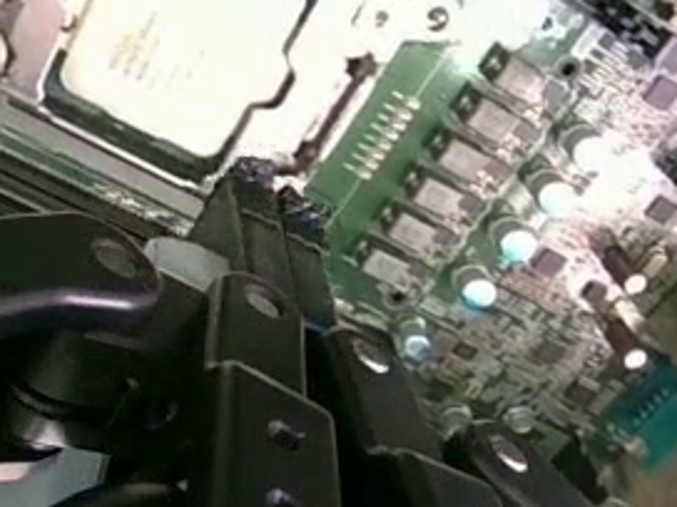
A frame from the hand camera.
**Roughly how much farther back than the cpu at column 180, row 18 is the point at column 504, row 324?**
5.6 cm

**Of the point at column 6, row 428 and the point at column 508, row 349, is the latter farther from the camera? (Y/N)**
Y

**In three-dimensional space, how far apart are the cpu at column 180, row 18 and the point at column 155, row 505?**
13.8 cm

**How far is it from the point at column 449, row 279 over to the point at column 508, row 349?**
2.7 cm

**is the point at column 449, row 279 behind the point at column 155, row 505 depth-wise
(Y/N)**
Y

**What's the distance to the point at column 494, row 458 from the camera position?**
11.8 cm

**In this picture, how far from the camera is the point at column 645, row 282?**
24.2 cm

